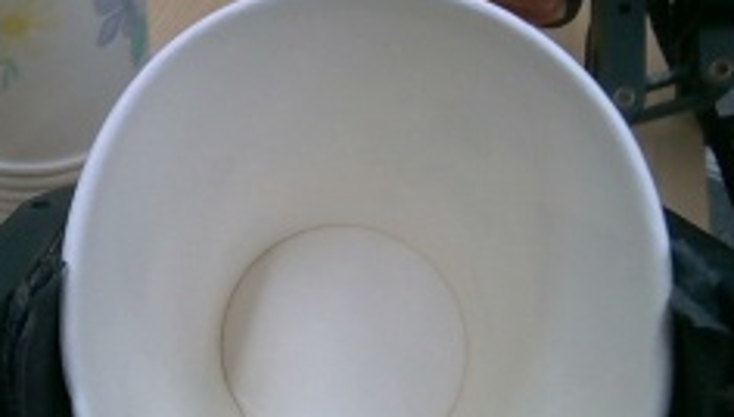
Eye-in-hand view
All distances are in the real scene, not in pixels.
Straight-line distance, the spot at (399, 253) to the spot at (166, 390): 6 centimetres.
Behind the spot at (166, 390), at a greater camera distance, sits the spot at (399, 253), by 4 centimetres.
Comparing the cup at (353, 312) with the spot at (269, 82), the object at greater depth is the cup at (353, 312).
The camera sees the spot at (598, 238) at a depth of 9 centimetres.
